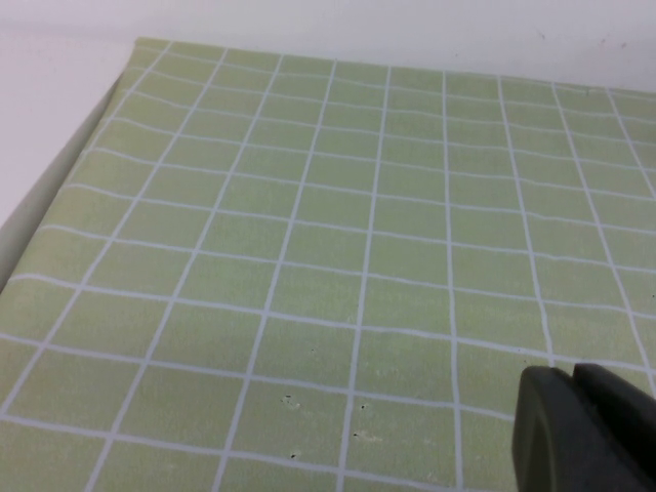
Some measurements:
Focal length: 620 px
If I'm looking through this camera, how far away is pixel <537, 76>? Answer in a sentence. -> The depth is 0.644 meters.
So how far away from us is the bare green gridded worktop seen at <338, 257> in this picture? Answer in a sentence. -> I'd estimate 0.412 meters.
Quick one: pixel <479, 215> nearer the lens than pixel <362, 25>? -> yes
Please tell me whether pixel <100, 124> or pixel <192, 48> is farther from the camera. Answer in a sentence. -> Pixel <192, 48> is the farther one.
For this image, determine the depth of pixel <37, 458>. Answer in a sentence. -> I'd estimate 0.289 meters.
distance from camera to pixel <151, 388>? Answer in a sentence. -> The depth is 0.323 meters.
